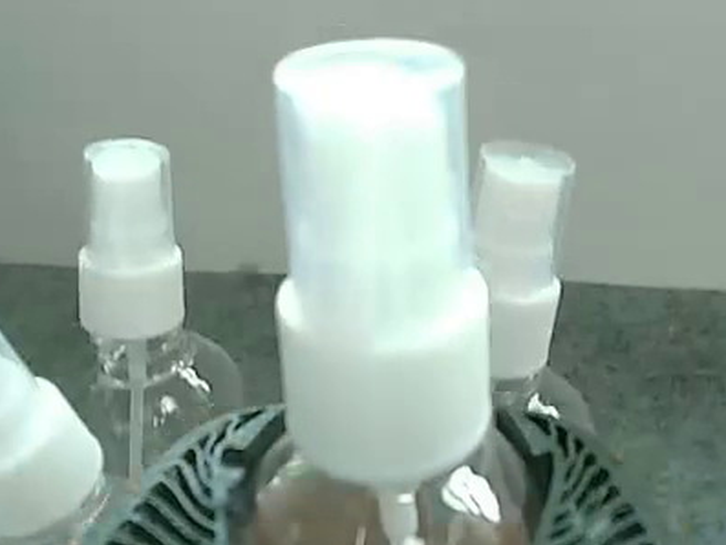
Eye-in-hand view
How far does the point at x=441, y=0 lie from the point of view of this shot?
33.4 centimeters
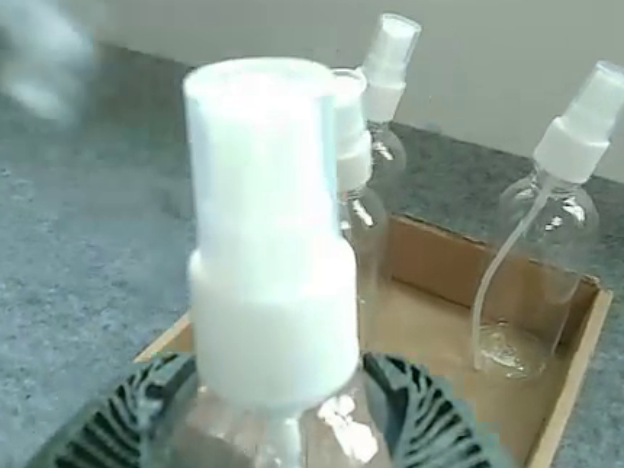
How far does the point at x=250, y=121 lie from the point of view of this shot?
8.3 centimeters
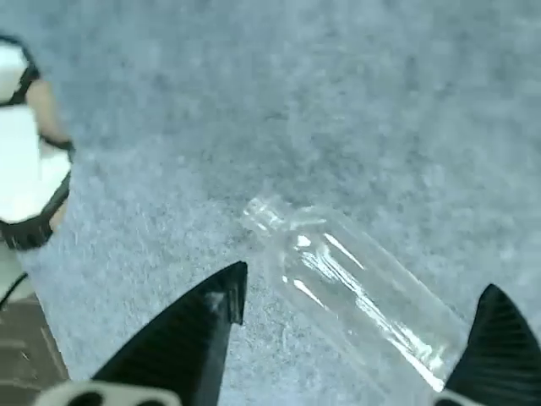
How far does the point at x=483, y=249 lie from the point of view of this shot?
15.3 centimeters
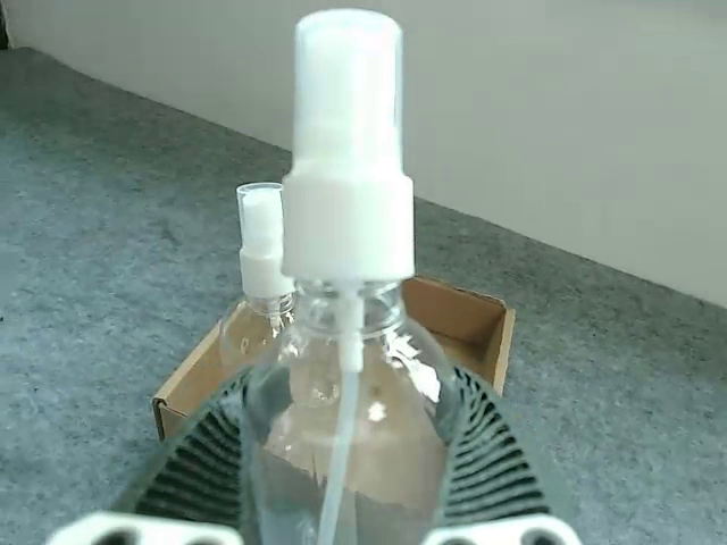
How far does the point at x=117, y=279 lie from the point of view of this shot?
34.8 centimeters
